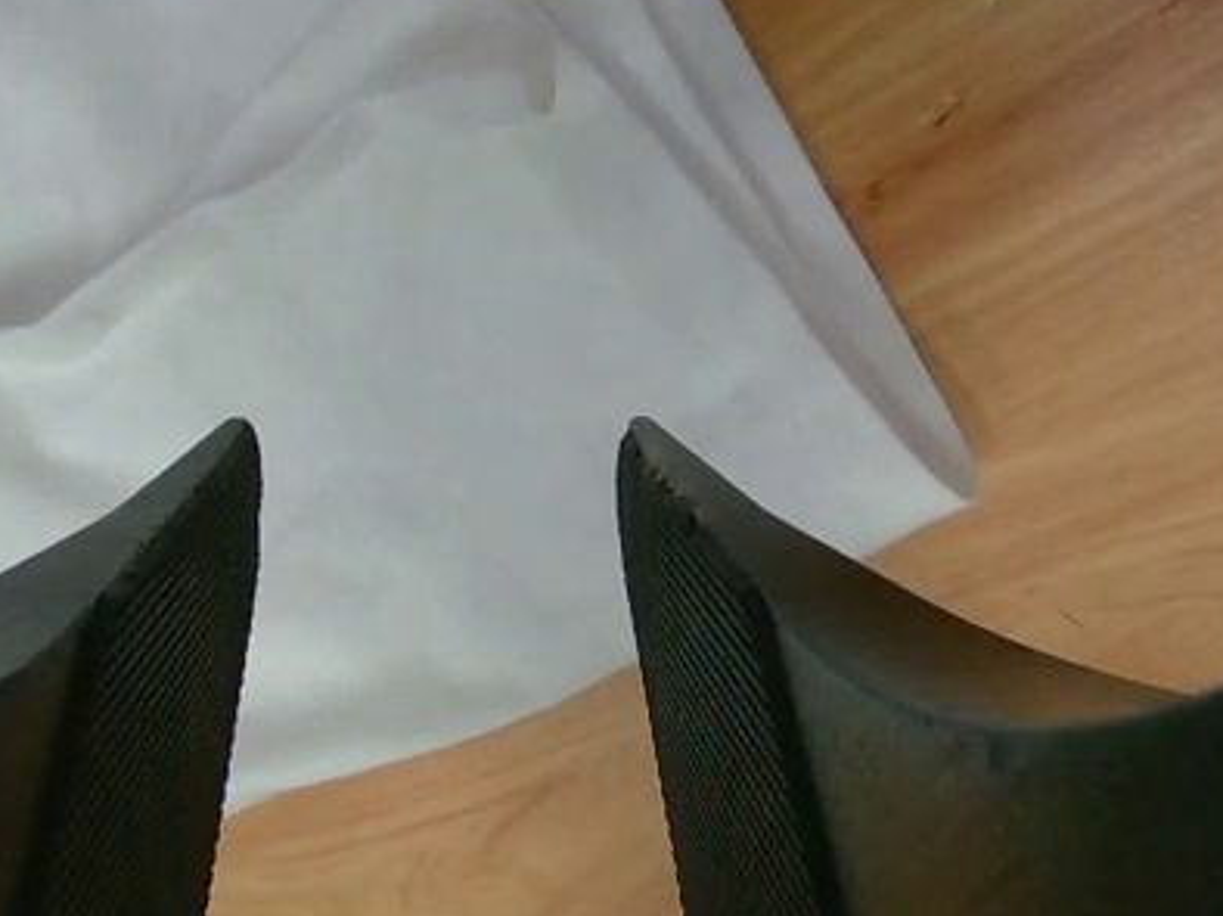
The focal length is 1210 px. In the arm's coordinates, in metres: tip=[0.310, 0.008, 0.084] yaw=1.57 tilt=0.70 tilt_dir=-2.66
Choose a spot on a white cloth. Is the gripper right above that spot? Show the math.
White cloth: at (72, 10)
Spot straight below the gripper: (584, 325)
Gap right in the picture ≈ -0.101 m
Gap up in the picture ≈ 0.053 m
Picture right, in the arm's axes = (cos(yaw), sin(yaw)) = (cos(1.57), sin(1.57)) = (0.001, 1.000)
Picture up, in the arm's axes = (-sin(yaw), cos(yaw)) = (-1.000, 0.001)
Move = gap right × picture right + gap up × picture up = -0.101 × (0.001, 1.000) + 0.053 × (-1.000, 0.001) = (-0.053, -0.101) m
Target = tip + move = (0.310, 0.008) + (-0.053, -0.101) = (0.257, -0.093) m
Length of the move = √((-0.053)² + (-0.101)²) = 0.114 m
Lined up (within 0.02 m)? 0.114 ≥ 0.02, so no
